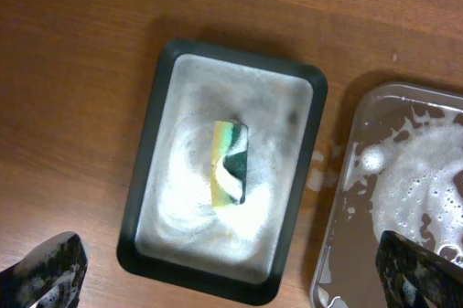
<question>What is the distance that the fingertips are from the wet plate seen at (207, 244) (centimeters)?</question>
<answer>28.4</answer>
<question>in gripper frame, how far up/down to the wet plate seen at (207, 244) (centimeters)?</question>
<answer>down 19.8</answer>
